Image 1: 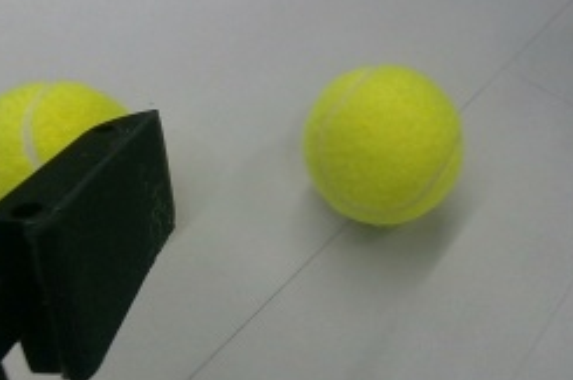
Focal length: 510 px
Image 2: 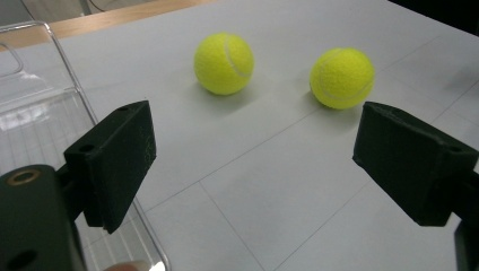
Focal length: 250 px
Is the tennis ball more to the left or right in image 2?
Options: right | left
right
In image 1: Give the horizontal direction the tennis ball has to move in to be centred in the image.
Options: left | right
left
